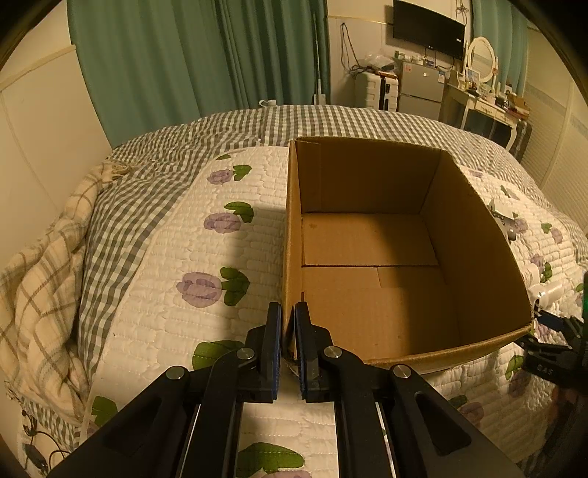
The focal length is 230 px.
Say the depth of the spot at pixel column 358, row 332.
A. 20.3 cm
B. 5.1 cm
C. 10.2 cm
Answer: A
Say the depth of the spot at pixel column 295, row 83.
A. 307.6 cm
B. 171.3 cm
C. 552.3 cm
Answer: B
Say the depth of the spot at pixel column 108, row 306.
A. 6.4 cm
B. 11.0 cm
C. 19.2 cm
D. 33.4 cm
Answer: C
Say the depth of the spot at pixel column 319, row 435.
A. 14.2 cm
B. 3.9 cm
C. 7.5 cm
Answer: A
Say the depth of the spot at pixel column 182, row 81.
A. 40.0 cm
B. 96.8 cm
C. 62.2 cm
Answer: B
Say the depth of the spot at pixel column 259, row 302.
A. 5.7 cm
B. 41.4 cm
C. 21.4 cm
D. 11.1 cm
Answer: C
